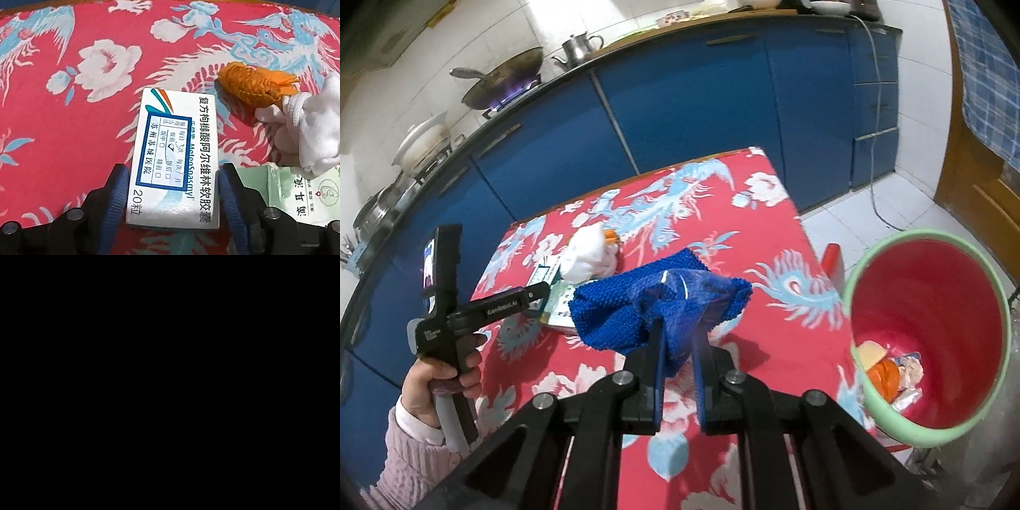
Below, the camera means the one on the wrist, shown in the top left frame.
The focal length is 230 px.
Taking depth into account, what's the distance between the green packet at (320,198) and the orange peel at (253,86)? Use a full sentence.
A straight line from the green packet at (320,198) to the orange peel at (253,86) would be 8.5 cm long.
need width of the white medicine box at (174,161)
Use a full sentence.
For the white medicine box at (174,161), the width is 4.6 cm.
Tell me which of the white medicine box at (174,161) and the red flowered tablecloth at (31,116) sits nearer to the lens. Use a full sentence.
Of the two, the white medicine box at (174,161) and the red flowered tablecloth at (31,116), the one nearest the camera is the white medicine box.
